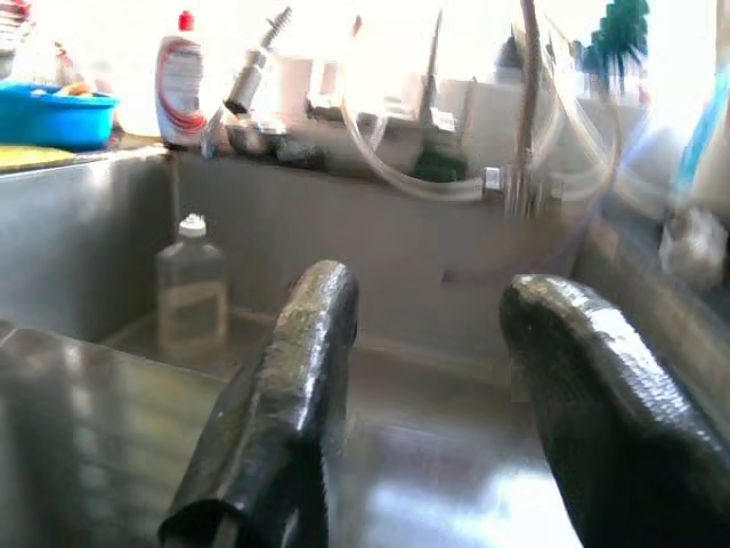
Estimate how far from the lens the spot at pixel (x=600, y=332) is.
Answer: 6.7 cm
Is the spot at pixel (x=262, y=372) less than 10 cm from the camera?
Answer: Yes
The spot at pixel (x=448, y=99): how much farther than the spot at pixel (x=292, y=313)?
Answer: 40.6 cm
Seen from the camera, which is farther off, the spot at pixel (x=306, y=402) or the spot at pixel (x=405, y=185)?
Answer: The spot at pixel (x=405, y=185)
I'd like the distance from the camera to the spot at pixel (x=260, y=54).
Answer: 34.4 cm
